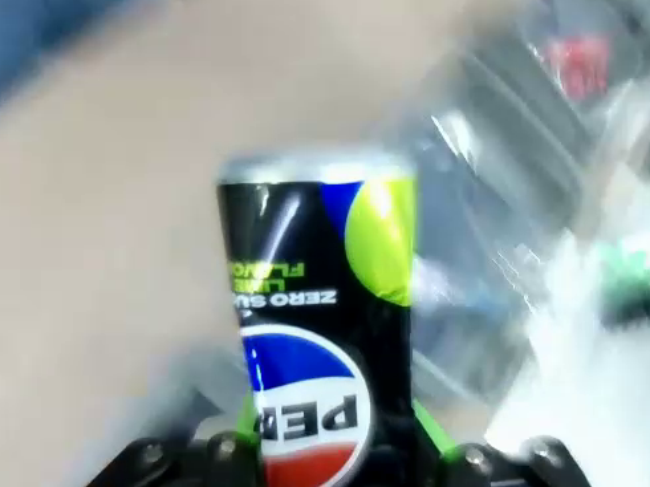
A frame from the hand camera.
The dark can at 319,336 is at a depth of 0.111 m.
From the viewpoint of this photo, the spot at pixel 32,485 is 0.310 m away.
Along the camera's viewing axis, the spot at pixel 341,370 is 0.113 m out.
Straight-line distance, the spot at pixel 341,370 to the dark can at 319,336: 0.011 m.
